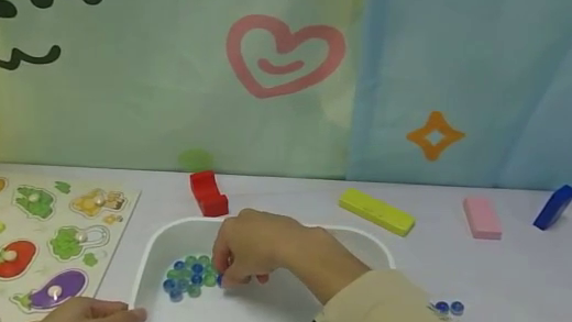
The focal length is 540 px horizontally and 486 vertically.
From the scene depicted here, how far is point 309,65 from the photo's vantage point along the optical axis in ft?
1.894

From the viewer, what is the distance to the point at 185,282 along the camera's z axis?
0.558 m

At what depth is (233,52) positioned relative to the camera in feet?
1.842

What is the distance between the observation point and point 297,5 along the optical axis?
0.530 metres

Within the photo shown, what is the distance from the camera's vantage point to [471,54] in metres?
0.558

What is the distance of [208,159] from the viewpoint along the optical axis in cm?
69.4

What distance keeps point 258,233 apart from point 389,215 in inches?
9.10

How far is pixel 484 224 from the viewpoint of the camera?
0.654 m

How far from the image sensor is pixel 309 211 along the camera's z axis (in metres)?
0.649

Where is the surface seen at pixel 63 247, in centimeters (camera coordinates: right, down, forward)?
(-24.6, 10.7, 58.2)

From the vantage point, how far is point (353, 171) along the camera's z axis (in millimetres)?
700

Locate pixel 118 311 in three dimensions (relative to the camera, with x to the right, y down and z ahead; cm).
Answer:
(-14.3, 14.4, 45.3)

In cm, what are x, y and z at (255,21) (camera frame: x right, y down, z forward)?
(-3.1, -15.2, 53.6)
